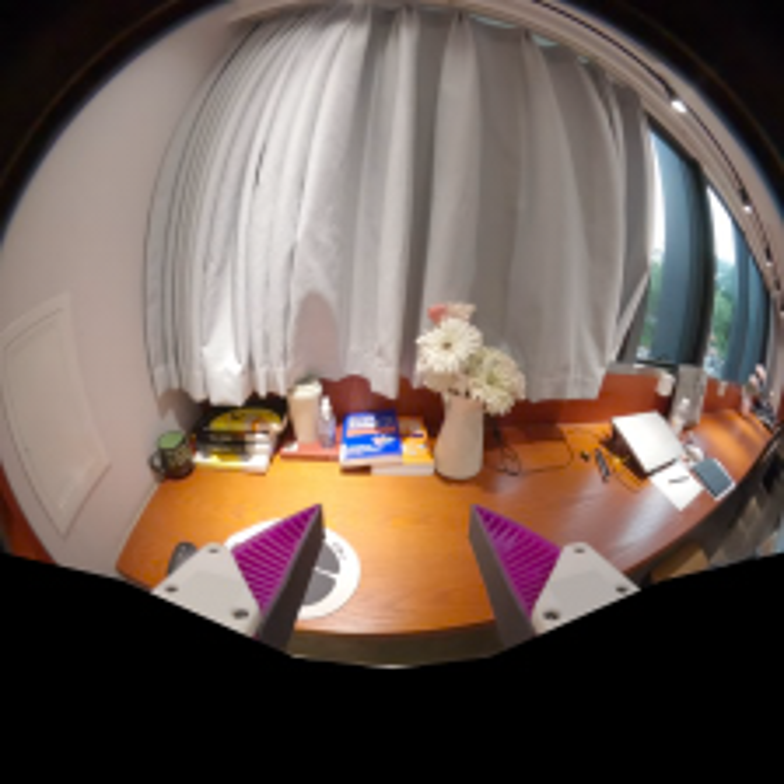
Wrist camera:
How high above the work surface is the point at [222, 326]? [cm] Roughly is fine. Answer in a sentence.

It's 35 cm up.

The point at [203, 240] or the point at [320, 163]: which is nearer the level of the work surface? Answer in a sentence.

It's the point at [203, 240].

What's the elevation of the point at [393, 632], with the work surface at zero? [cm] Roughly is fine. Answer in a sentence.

It's 0 cm up.

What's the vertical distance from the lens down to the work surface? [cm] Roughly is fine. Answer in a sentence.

The camera is at 49 cm.

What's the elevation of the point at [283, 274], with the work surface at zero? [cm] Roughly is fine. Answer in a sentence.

It's 45 cm up.

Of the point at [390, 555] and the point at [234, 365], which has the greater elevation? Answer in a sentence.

It's the point at [234, 365].

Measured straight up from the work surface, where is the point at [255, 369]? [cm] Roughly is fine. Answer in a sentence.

Its height is 26 cm.

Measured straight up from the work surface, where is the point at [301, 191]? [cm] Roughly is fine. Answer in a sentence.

Its height is 63 cm.

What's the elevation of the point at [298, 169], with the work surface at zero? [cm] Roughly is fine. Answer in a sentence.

It's 68 cm up.

